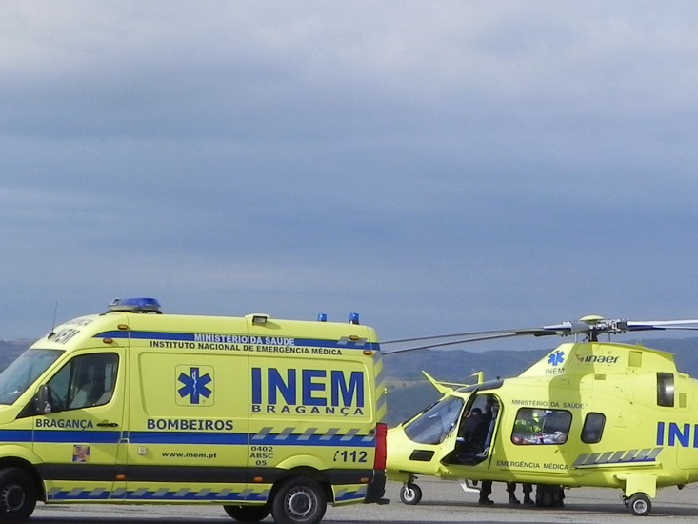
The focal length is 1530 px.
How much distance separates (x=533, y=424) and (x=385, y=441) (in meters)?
5.57

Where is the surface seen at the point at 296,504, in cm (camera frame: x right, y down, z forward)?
(-66, 302, 1900)

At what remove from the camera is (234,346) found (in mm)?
18953

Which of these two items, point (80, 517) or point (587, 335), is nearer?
point (80, 517)

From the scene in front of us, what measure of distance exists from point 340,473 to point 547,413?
576cm

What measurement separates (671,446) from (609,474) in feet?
3.52

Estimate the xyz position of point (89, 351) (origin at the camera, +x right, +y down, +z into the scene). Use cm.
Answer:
(-308, 107, 1848)

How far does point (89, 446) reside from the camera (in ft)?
60.0

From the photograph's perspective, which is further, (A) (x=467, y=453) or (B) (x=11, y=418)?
(A) (x=467, y=453)

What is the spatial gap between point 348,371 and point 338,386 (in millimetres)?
236

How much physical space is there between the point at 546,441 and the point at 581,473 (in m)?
0.76

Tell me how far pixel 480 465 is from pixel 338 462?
526 centimetres

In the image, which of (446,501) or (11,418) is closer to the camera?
(11,418)

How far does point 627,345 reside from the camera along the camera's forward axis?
2397 centimetres

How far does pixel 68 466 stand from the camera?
18.2 m

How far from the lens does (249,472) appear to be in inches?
741

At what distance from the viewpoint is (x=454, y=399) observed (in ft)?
80.6

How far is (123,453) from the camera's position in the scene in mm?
18389

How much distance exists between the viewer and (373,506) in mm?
24142

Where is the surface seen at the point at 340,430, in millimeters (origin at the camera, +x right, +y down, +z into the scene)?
(-111, 2115, 19213)

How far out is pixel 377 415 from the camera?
1931 cm
